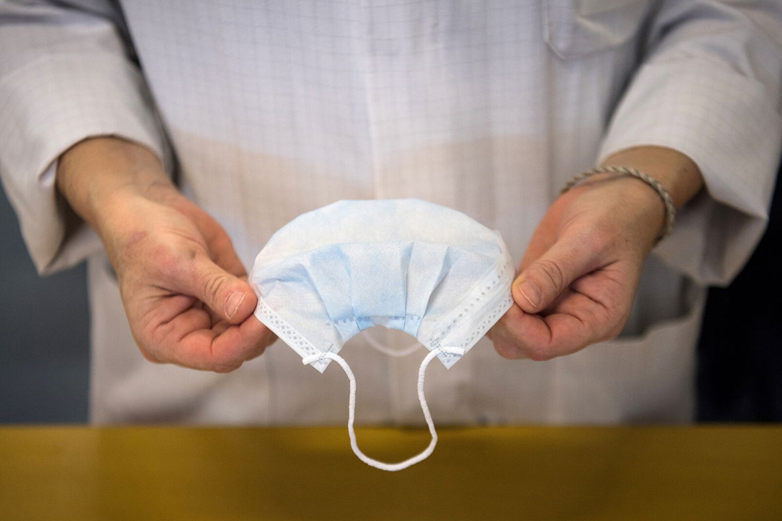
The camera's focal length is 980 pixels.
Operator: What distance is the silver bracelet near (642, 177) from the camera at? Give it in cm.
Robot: 64.1 cm
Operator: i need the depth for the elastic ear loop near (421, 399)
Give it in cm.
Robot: 56.4 cm
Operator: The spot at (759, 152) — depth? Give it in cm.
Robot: 70.0 cm
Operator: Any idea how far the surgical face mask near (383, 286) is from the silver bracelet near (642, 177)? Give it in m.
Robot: 0.195 m
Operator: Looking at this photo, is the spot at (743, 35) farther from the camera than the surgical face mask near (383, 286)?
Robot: yes
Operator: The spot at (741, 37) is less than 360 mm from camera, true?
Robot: no
